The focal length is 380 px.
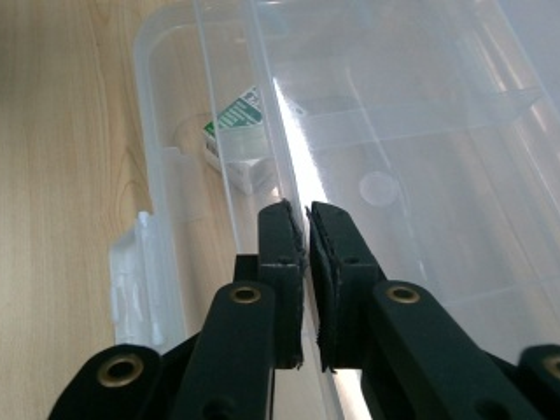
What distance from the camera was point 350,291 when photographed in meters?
0.079

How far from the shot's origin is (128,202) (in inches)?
10.95

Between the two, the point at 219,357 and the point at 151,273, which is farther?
the point at 151,273

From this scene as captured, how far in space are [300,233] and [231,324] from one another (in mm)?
45

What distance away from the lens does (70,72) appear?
0.316 metres

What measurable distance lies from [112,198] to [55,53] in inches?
6.03

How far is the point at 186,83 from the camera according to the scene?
32.5 centimetres

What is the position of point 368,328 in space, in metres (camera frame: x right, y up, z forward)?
(0.018, -0.024, 0.078)

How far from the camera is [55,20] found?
33.6 centimetres

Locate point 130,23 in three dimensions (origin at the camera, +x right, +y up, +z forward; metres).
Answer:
(-0.138, 0.172, 0.344)

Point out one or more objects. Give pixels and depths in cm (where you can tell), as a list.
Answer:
- packet (238, 119): 27.6 cm
- box (440, 132)

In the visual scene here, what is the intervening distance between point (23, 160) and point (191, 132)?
129mm

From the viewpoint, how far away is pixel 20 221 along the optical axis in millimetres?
264

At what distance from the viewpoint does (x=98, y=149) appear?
29.2 centimetres

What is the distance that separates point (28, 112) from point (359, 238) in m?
0.315

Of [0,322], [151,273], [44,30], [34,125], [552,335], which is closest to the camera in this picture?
[151,273]

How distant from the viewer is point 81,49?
1.070 ft

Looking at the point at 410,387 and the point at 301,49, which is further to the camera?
the point at 301,49
